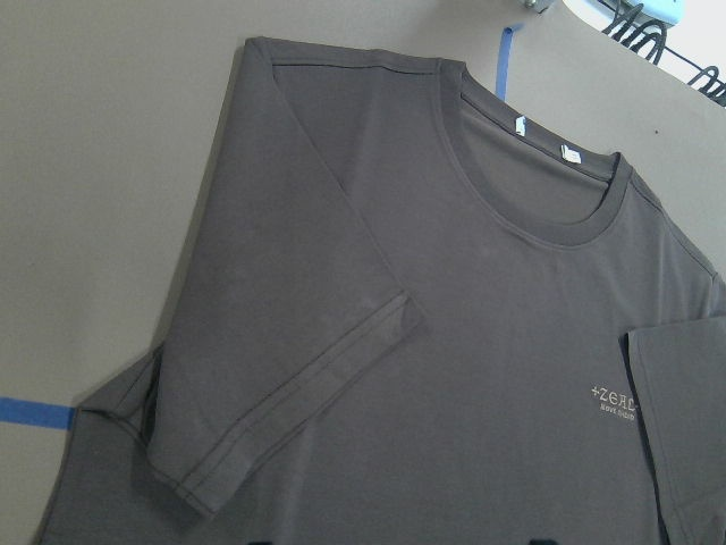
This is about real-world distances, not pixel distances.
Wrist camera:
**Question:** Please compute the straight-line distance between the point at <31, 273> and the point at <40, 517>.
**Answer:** About 4.3 inches

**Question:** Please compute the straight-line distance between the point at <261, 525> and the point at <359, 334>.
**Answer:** About 4.5 inches

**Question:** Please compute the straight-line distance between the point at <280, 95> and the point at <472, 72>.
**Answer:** About 6.5 inches

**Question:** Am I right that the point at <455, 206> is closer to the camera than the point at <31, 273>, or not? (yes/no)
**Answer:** No

